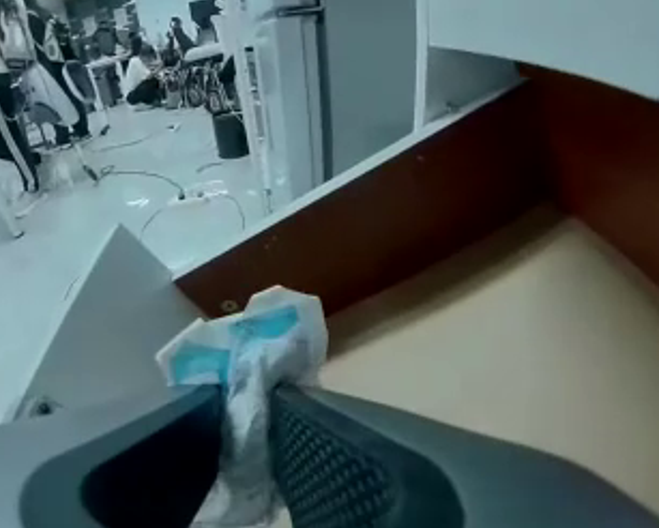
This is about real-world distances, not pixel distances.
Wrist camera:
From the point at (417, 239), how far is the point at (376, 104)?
Approximately 23.0 centimeters.
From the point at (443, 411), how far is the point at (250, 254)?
Approximately 15.6 centimeters.
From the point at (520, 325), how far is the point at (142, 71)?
Approximately 425.8 centimeters.
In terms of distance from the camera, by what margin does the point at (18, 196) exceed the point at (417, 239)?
Close to 115.8 centimeters.
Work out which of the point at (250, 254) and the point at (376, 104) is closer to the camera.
The point at (250, 254) is in front.
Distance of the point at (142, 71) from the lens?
The point at (142, 71) sits about 298.2 centimeters away.
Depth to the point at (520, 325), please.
Close to 20.0 centimeters.
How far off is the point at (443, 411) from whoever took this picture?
About 18.8 centimeters.
